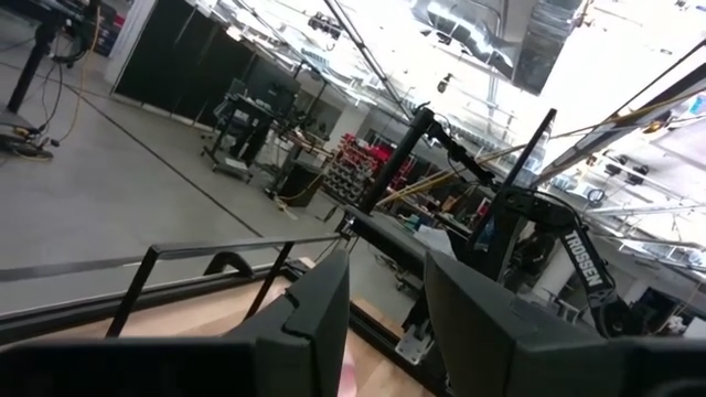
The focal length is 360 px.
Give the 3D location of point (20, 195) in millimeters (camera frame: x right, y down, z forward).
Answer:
(-1880, -34, 1977)

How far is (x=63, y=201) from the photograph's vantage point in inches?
84.23

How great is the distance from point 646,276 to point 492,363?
5.47 m

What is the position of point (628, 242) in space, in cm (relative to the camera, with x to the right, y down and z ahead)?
(328.1, 48.6, 425.7)

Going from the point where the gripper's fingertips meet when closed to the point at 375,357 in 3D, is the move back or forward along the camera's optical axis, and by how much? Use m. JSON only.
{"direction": "forward", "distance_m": 0.541}

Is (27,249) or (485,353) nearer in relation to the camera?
(485,353)

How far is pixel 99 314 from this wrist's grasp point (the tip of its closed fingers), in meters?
0.43

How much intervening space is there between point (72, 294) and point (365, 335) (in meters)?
1.52

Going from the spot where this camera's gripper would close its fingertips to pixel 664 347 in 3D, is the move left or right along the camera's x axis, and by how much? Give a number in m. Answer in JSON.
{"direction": "right", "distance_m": 0.020}

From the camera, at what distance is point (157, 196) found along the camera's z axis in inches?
112.29

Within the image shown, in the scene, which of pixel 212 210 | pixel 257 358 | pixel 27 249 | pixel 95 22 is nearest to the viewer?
pixel 257 358

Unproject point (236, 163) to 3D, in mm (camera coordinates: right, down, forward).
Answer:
(-1504, -478, 4491)

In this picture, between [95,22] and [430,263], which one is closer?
[430,263]

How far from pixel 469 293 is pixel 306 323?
0.114 ft

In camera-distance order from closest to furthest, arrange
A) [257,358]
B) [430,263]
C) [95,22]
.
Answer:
[257,358] → [430,263] → [95,22]

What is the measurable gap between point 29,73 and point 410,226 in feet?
9.54

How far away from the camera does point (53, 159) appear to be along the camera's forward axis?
2.54 metres

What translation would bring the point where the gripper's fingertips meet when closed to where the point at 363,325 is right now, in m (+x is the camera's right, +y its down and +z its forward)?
(0.005, 0.230, 0.605)

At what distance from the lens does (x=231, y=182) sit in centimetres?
425.0

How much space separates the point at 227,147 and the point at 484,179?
412.1 cm

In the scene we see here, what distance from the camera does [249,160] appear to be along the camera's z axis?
15.275 ft

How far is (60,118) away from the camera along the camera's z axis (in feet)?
10.71

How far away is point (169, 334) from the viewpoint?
435 millimetres

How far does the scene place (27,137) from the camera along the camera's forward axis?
248.7 centimetres

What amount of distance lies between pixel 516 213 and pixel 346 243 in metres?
0.65

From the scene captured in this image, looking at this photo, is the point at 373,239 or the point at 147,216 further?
the point at 147,216

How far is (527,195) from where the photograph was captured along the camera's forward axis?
2.197ft
